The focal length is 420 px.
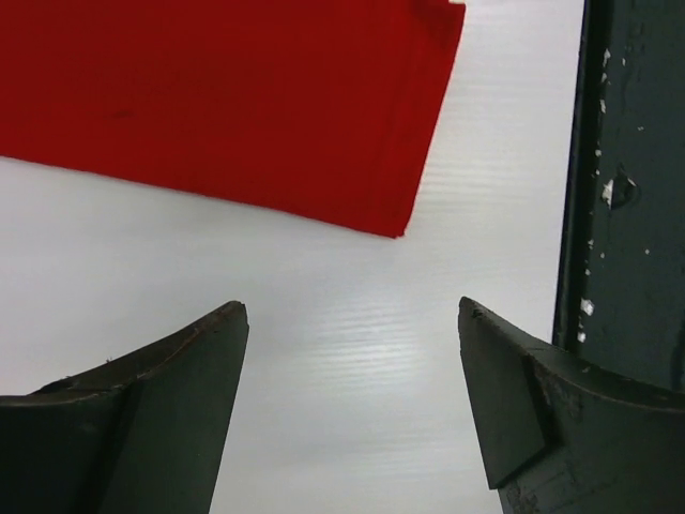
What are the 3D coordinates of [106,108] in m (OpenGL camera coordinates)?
(-0.113, 0.070, -0.194)

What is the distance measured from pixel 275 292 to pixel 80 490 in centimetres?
16.1

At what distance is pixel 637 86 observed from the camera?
20.8 centimetres

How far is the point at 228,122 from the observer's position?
0.199 m

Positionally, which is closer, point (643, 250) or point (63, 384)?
point (63, 384)

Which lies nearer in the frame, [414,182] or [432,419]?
[414,182]

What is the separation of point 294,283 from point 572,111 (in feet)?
0.550

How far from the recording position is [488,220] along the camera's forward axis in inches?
8.72

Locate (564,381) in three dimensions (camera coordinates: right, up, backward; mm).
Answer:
(40, -23, -77)

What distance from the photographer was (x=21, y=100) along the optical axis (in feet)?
0.629

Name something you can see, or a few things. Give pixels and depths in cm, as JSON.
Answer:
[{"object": "black rail", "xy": [632, 193], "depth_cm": 22.1}]

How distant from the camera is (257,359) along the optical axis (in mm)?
232

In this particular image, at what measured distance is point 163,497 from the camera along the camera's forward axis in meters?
0.085

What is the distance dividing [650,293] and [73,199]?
314 millimetres

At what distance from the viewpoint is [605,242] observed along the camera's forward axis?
22.7 centimetres

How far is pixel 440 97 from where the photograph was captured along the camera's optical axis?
204 millimetres
